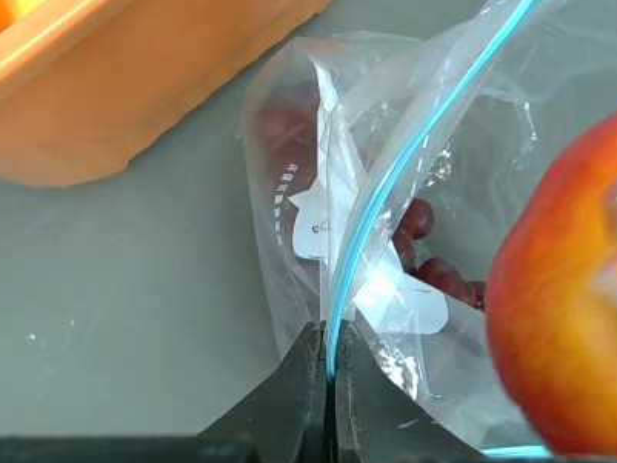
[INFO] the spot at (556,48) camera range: 31.7 centimeters
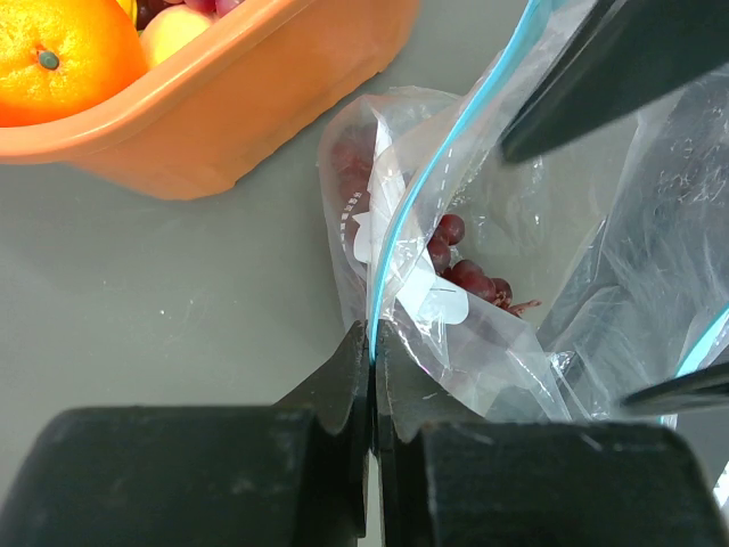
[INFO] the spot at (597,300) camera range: 31.2 centimeters
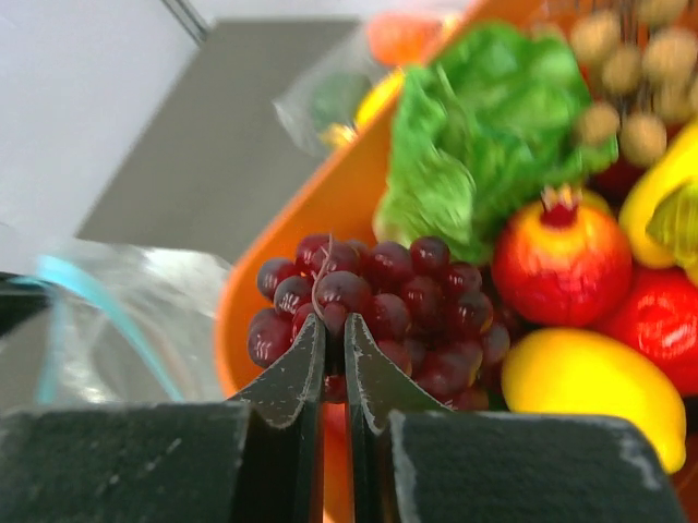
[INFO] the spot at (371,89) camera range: 47.5 centimeters
